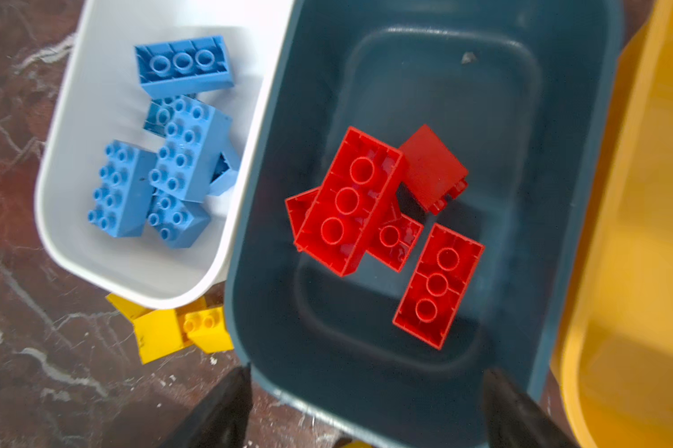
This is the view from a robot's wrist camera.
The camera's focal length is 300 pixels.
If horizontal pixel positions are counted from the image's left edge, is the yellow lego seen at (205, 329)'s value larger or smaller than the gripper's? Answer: smaller
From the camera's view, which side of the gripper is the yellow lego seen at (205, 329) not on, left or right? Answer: right
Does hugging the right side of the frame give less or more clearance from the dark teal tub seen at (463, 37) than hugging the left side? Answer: less
